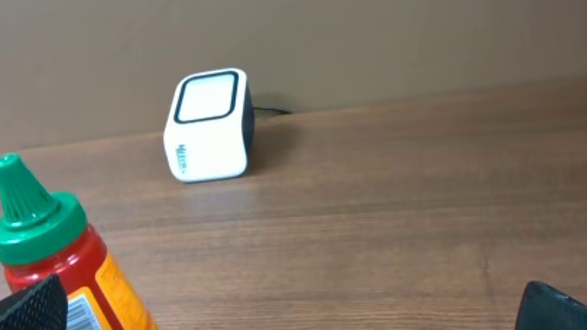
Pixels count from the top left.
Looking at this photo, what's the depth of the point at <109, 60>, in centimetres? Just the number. 62.4
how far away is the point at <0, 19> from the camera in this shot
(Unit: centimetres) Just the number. 60.8
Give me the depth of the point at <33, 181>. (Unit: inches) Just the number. 8.2
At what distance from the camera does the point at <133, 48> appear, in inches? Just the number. 24.1
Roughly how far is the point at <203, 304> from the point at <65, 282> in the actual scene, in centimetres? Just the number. 16.1
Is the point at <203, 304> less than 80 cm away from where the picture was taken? Yes.
